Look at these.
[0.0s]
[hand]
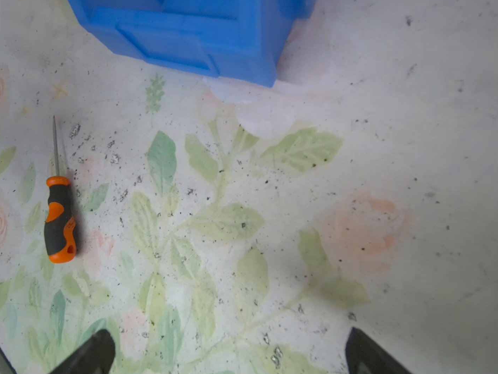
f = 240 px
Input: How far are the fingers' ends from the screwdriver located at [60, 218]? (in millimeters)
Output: Approx. 208 mm
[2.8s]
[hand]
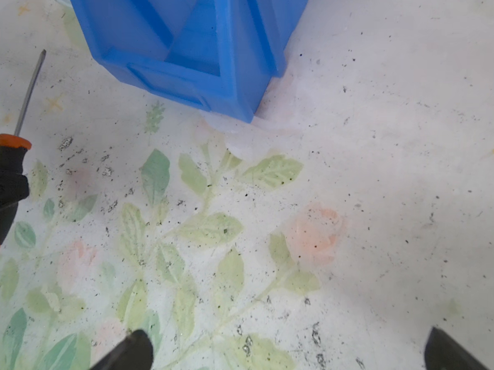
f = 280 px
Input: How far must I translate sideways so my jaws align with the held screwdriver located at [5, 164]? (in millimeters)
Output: 204 mm to the left
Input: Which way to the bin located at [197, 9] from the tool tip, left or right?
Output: Left
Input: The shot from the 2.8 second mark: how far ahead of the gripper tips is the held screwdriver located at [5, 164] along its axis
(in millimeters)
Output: Approx. 128 mm
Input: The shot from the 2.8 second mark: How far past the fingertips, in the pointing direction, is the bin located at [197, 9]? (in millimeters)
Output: Approx. 301 mm
